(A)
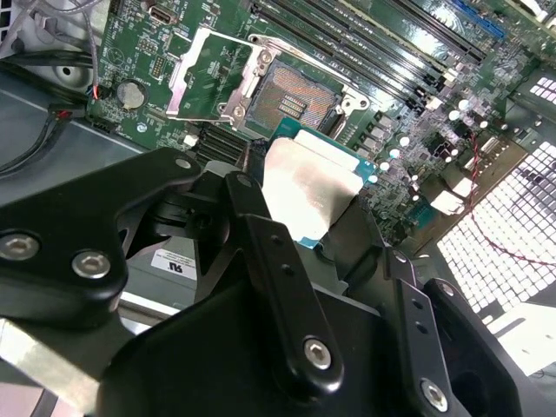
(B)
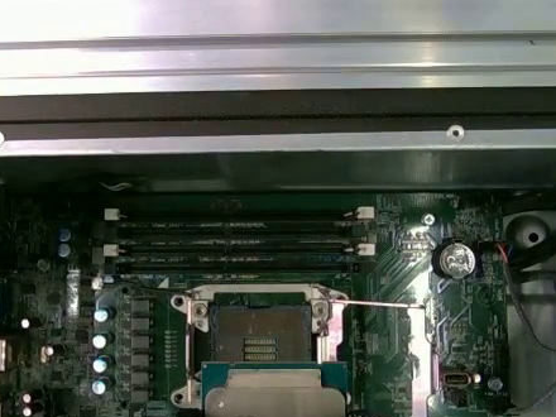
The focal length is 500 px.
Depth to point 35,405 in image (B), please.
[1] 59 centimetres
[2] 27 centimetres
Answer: 2
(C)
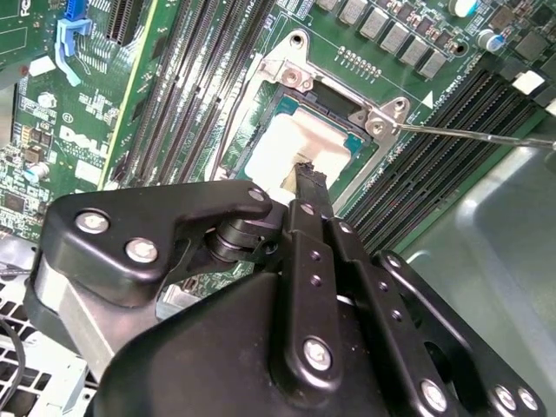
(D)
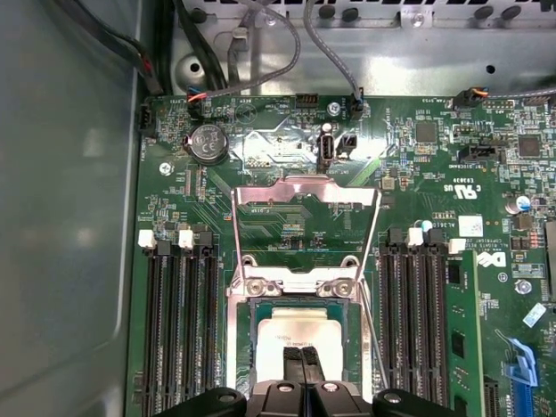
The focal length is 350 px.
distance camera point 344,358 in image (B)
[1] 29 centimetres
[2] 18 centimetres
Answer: 1
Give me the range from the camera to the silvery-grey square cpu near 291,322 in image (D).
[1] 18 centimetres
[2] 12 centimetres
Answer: 1
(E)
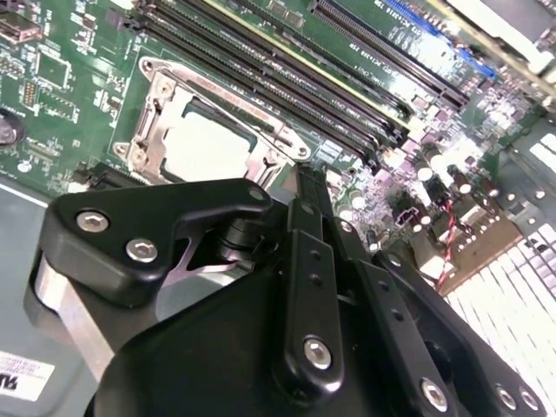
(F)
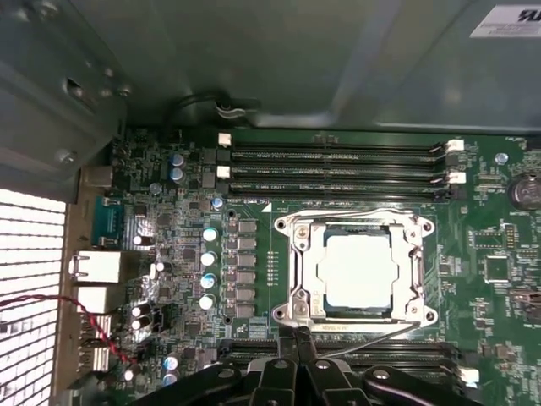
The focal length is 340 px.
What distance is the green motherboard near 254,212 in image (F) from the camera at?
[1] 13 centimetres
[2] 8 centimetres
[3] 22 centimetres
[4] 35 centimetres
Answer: 3
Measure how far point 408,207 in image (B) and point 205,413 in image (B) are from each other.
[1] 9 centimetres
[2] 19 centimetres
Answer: 2
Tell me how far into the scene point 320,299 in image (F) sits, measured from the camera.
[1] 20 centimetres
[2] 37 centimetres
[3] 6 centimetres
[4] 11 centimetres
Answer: 1
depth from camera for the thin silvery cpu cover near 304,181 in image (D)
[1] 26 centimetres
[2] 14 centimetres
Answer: 2
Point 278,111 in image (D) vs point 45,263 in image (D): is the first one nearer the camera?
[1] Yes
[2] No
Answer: 2
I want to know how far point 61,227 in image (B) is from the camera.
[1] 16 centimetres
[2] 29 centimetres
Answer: 2
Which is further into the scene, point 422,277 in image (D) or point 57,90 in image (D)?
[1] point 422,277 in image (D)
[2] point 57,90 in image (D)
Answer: 1
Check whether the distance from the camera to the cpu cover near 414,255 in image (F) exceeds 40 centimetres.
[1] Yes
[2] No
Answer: 2
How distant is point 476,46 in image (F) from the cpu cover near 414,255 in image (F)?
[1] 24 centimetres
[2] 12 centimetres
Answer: 2
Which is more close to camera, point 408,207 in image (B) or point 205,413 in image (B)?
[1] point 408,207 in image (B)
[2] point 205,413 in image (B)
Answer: 2
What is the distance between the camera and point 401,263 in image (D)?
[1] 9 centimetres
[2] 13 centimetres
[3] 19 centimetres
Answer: 3
